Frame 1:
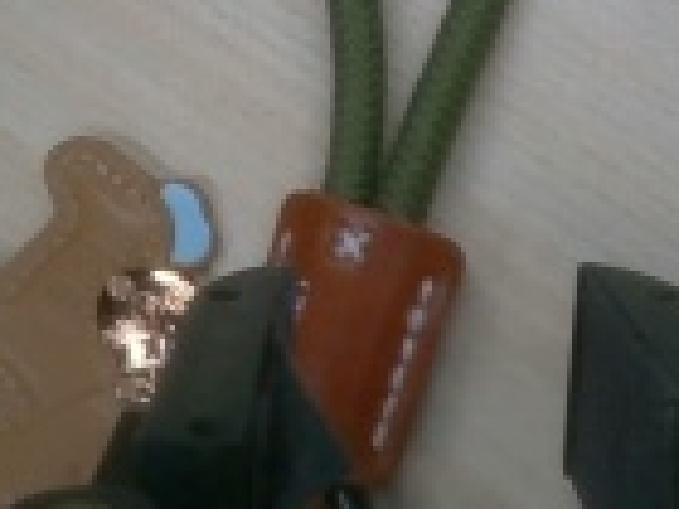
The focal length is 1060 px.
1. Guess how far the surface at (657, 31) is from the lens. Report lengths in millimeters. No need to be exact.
I'd say 131 mm.
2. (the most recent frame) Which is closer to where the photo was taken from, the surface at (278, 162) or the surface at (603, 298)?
That would be the surface at (603, 298).
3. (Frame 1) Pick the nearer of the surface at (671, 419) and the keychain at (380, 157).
The surface at (671, 419), by the look of it.
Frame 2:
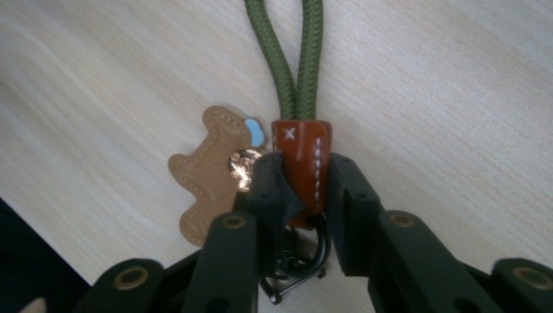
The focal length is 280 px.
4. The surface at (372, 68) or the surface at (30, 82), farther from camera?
The more distant is the surface at (30, 82).
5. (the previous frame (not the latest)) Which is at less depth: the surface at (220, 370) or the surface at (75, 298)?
The nearer one is the surface at (220, 370).
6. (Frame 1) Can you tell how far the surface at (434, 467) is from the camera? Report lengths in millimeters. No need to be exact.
Somewhere near 137 mm.
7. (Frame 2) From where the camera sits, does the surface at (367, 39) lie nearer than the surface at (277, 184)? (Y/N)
N
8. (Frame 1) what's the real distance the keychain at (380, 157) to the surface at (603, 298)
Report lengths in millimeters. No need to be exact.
Around 51 mm.
